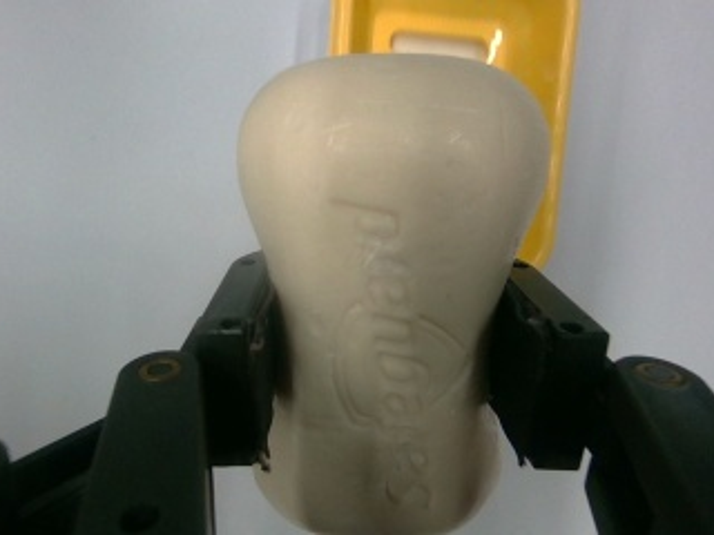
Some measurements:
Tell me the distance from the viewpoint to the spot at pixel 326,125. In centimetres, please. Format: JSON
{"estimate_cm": 6.2}
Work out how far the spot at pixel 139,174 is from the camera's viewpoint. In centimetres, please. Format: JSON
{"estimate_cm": 20.8}
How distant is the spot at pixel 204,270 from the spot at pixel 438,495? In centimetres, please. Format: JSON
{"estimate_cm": 16.4}
